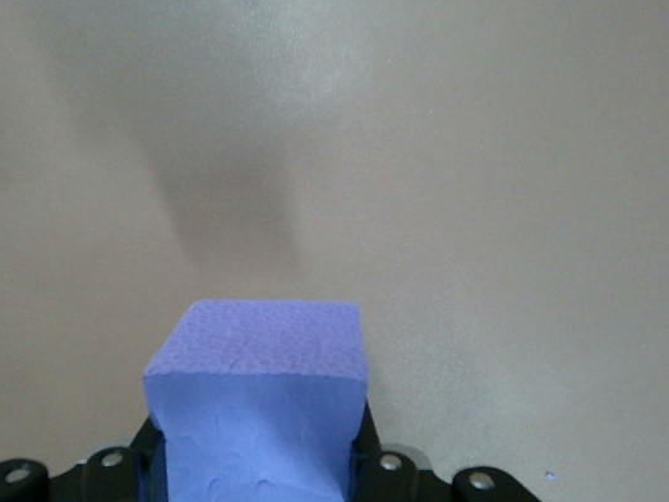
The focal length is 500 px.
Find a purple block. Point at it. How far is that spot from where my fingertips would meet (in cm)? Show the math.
Where the fingertips would meet: at (264, 434), depth ≈ 16.4 cm
Purple block: at (255, 385), depth ≈ 12.2 cm
Ahead = object depth - fingertip depth = 12.2 - 16.4 = -4.2 cm
Right of the fingertips ≈ 0.1 cm
Down from the fingertips ≈ -2.8 cm
Distance = √(ahead² + right² + down²) = √((-4.2)² + 0.1² + (-2.8)²) = 5.0 cm
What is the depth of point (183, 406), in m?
0.124
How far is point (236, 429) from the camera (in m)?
0.124
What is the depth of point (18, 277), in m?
0.308
